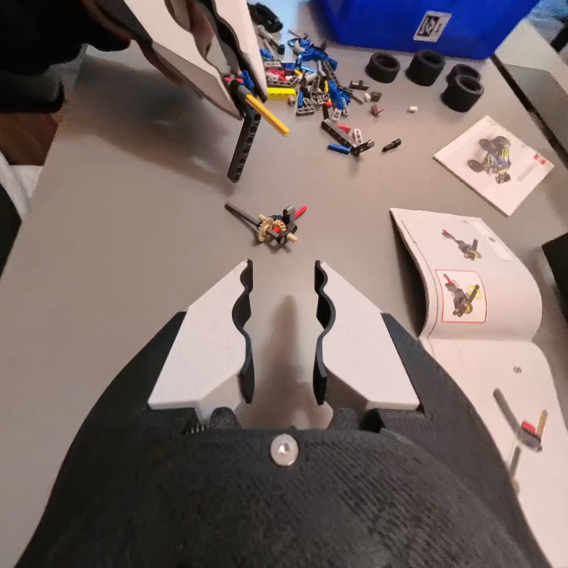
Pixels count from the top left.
How far is the gear assembly at (276,229) from where the picture was taken? (in millimeters) Answer: 194 millimeters.
how far away is the open instruction booklet at (476,276) from the yellow axle at (267,115)
(in millimeters) Answer: 199 millimeters.
Relative to the camera, is the yellow axle at (267,115) farther off than the blue bin at (399,24)? Answer yes or no. Answer: No.
